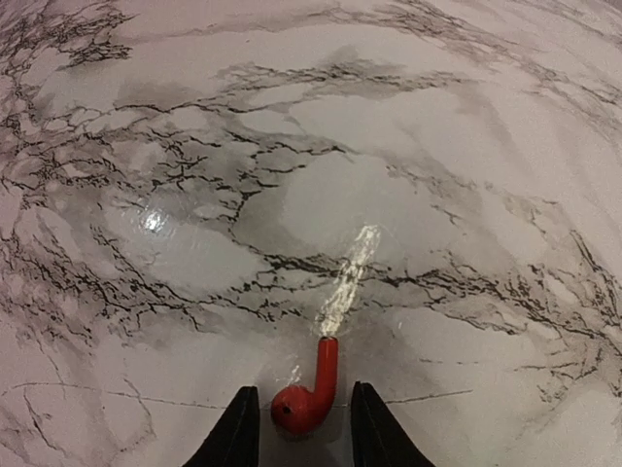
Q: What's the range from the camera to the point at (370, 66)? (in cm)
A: ~14.8 centimetres
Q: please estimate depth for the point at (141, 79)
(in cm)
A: ~16.0 centimetres
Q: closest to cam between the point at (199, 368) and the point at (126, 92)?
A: the point at (199, 368)
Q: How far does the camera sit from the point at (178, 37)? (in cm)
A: ~17.2 centimetres
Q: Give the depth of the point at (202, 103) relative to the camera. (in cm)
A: ~14.6 centimetres
